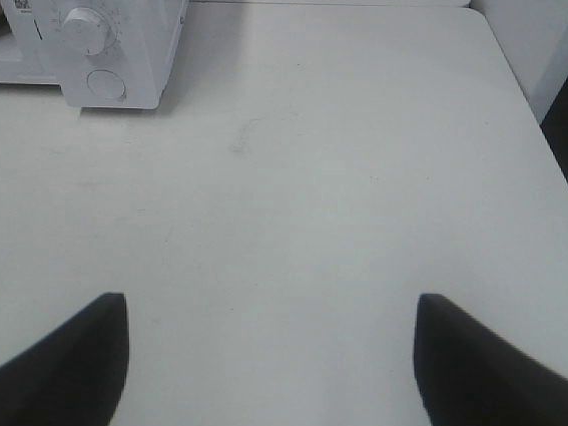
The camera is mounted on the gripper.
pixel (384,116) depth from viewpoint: 53.5 centimeters
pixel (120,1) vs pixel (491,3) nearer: pixel (120,1)
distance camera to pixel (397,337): 37.2 centimeters
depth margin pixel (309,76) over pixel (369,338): 20.5 centimeters
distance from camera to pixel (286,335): 37.1 centimeters
